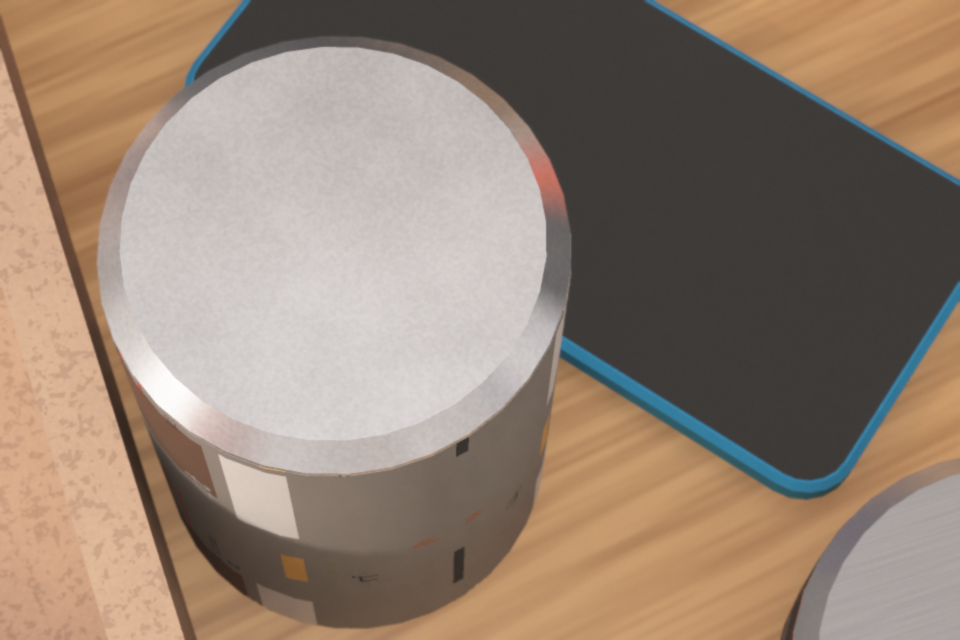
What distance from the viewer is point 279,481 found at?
358mm

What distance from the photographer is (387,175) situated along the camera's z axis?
36.4 centimetres

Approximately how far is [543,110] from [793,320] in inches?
2.66

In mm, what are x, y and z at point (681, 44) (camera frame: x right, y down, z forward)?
(42, -58, 487)

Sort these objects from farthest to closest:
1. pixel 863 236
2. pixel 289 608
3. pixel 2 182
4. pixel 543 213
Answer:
pixel 863 236
pixel 289 608
pixel 2 182
pixel 543 213

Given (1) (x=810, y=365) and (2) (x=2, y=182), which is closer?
(2) (x=2, y=182)

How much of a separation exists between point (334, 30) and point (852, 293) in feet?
0.40

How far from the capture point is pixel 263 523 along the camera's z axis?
1.262 ft

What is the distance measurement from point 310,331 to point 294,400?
0.037ft

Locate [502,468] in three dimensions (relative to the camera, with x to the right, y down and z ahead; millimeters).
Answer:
(4, 25, 388)

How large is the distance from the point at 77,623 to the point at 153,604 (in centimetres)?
7.7

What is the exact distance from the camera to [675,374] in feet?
1.51

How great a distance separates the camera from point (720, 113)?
482 millimetres

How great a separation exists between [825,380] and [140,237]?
160mm

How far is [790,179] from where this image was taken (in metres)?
0.48

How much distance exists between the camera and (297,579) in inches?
16.32

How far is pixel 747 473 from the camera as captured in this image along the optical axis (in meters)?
0.46

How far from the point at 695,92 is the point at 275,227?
0.15 m

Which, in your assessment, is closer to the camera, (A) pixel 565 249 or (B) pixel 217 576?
(A) pixel 565 249

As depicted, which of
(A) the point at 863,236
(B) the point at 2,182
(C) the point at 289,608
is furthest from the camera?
(A) the point at 863,236

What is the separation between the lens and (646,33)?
0.49m

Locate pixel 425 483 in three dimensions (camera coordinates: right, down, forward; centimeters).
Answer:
(-0.9, 2.6, 36.6)

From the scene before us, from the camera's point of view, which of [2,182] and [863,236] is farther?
[863,236]
